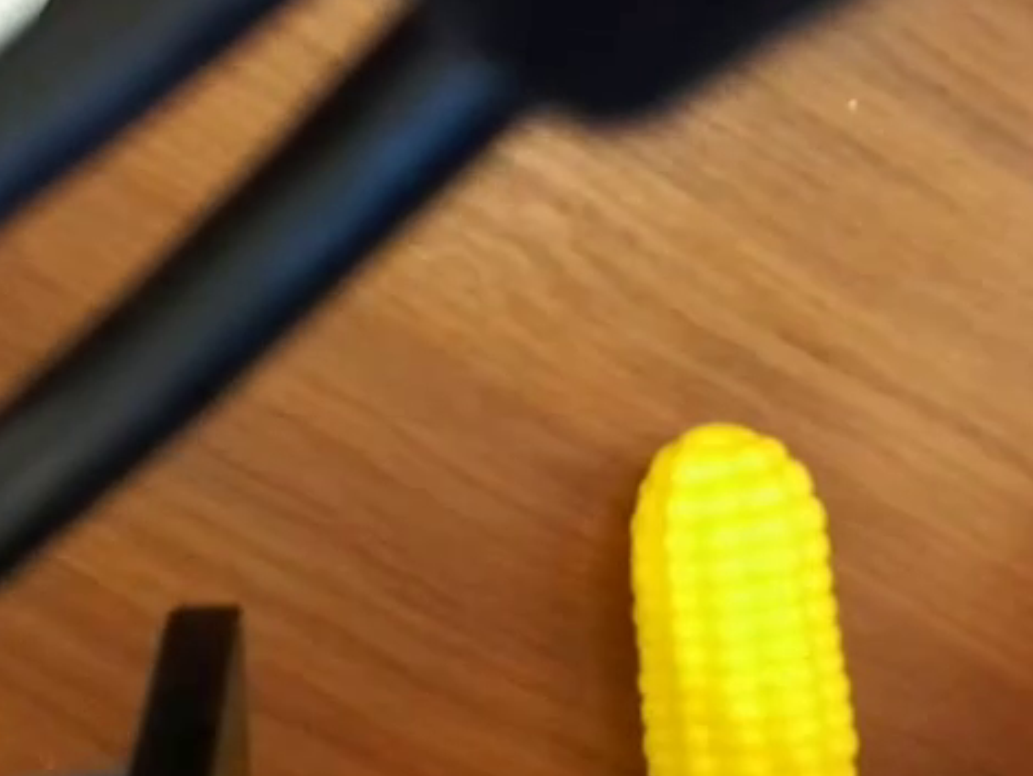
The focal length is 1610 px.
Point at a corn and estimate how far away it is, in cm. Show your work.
Position in the image: (750, 713)
Endpoints: (643, 725), (853, 709)
Apparent size = sqrt((853 - 643)**2 + (725 - 709)**2) = 211 px
Physical size ~ 3.0 cm
Depth = focal length * physical size / apparent size = 1610 * 3.0 / 211 = 22.9 cm
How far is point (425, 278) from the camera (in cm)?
25.4
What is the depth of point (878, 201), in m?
0.26
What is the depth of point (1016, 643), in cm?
25.4
